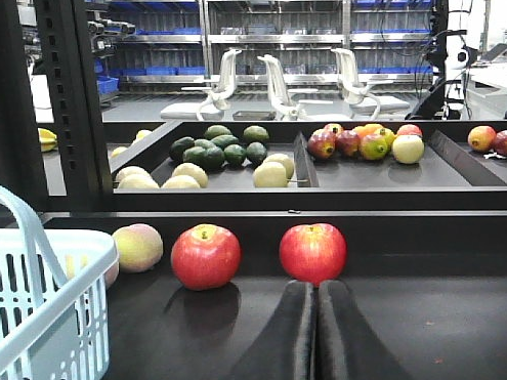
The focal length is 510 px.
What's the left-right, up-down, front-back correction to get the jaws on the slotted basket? 222 mm to the left, 203 mm down and 258 mm forward in the gripper frame.
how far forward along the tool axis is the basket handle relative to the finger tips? 258 mm along the approach axis.
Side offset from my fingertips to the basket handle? Estimate: 215 mm to the left.
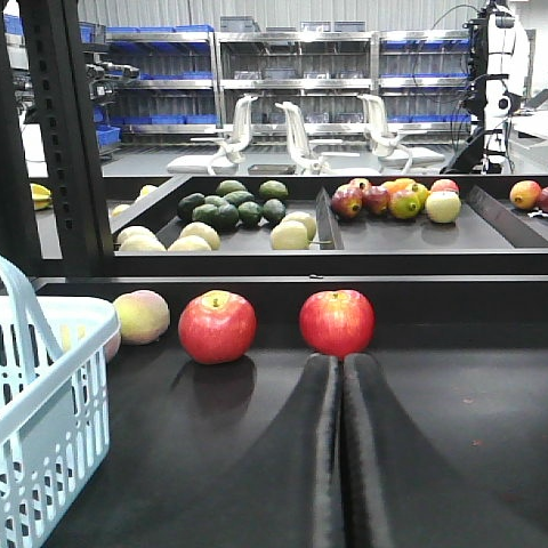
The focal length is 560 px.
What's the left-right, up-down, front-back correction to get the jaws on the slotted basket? 223 mm to the left, 213 mm down and 255 mm forward in the gripper frame.
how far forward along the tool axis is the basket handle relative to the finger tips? 259 mm along the approach axis.
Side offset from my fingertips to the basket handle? Estimate: 217 mm to the left.
